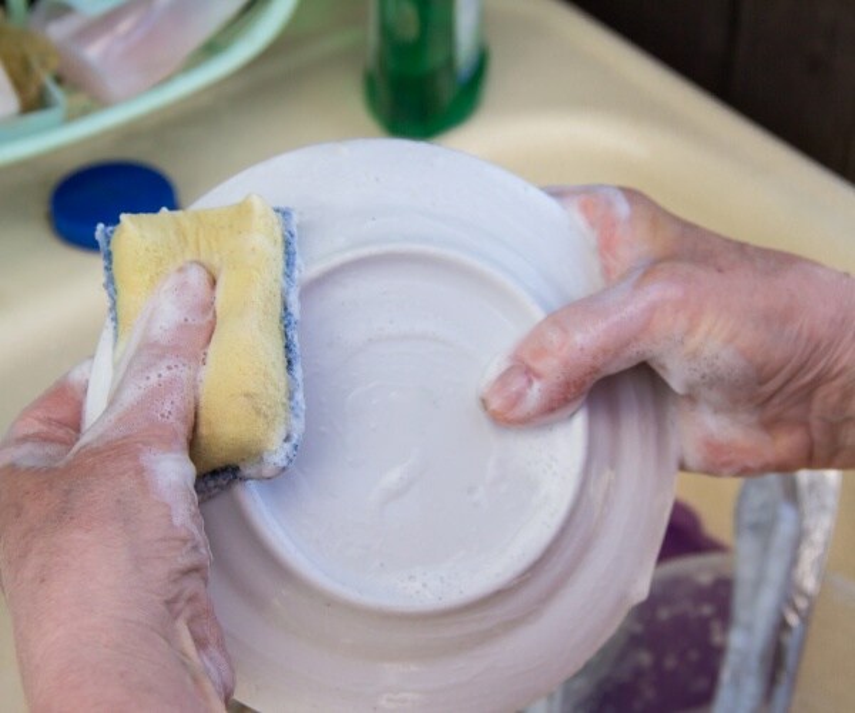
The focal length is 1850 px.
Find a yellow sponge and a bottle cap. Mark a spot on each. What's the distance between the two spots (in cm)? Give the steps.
Yellow sponge: at (241, 328), depth ≈ 57.5 cm
Bottle cap: at (106, 198), depth ≈ 81.6 cm
Difference across the image ≈ 10.4 cm
Depth difference = 81.6 − 57.5 = 24.1 cm
Distance = √(difference across the image² + depth difference²) = √(10.4² + 24.1²) = 26.2 cm
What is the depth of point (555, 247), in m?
0.654
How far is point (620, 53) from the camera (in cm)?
91.8
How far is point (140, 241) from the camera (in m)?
0.594
